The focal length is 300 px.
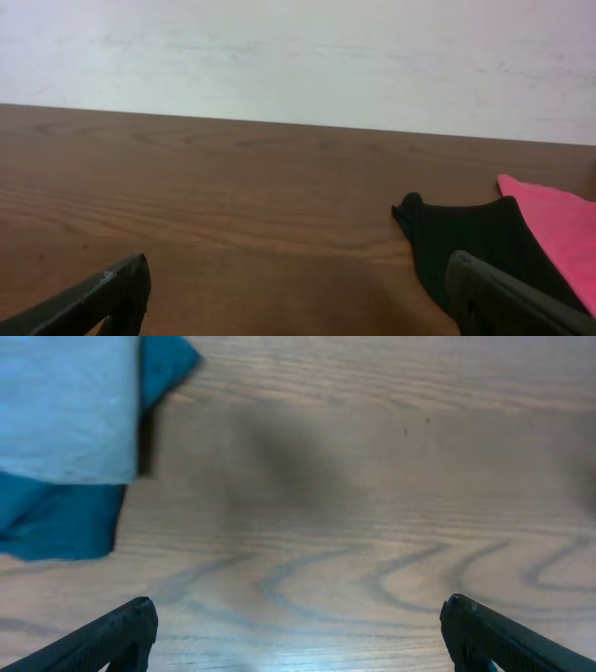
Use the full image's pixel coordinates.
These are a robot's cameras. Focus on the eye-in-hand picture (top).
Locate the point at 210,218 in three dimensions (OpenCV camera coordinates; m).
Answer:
(-0.101, 0.061, 0.362)

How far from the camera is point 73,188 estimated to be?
1.314 feet

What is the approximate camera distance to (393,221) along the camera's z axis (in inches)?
14.60

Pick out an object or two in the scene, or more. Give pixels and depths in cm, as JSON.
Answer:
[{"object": "pale wall", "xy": [298, 56], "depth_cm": 54.9}]

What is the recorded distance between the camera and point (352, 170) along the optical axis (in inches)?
18.38

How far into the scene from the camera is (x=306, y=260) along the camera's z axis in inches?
12.31

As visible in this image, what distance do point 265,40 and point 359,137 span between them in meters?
0.25

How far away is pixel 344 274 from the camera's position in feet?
0.98

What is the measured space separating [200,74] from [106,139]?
8.02 inches

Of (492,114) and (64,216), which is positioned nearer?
(64,216)

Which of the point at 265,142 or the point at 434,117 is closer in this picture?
the point at 265,142

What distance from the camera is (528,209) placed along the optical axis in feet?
1.27

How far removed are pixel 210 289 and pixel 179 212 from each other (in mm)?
124

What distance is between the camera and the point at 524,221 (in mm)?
348

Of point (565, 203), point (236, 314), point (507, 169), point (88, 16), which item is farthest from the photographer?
point (88, 16)

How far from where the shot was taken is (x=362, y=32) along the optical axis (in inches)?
20.61

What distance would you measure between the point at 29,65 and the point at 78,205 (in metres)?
0.43

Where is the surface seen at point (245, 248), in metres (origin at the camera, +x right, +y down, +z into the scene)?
(-0.053, 0.088, 0.323)
